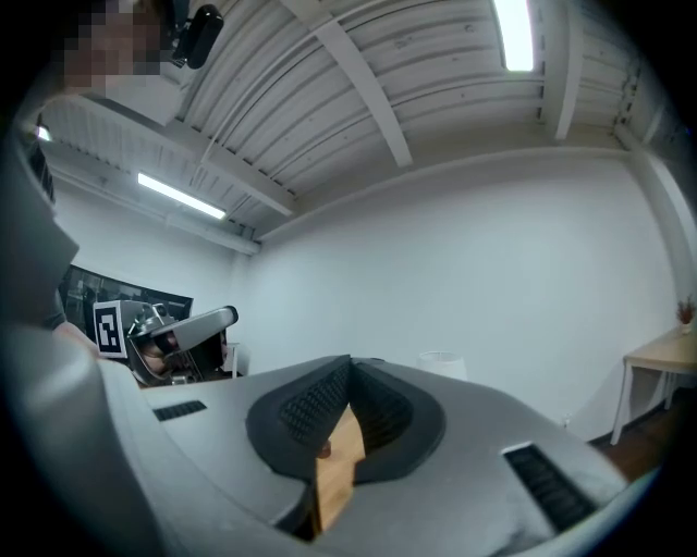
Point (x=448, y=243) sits 3.8 ft from the camera.
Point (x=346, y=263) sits 5.4 ft from the camera.
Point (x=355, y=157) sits 5.4 ft from the camera.
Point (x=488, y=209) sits 3.4 ft from the camera.
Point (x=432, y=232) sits 4.1 ft from the camera.
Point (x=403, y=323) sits 4.0 ft from the camera.
